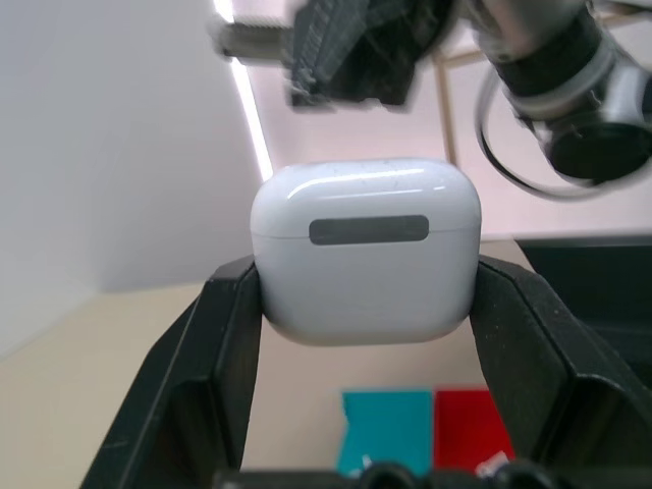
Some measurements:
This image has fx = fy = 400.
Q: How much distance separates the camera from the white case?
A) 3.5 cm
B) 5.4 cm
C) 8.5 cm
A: C
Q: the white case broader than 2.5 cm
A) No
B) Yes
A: B
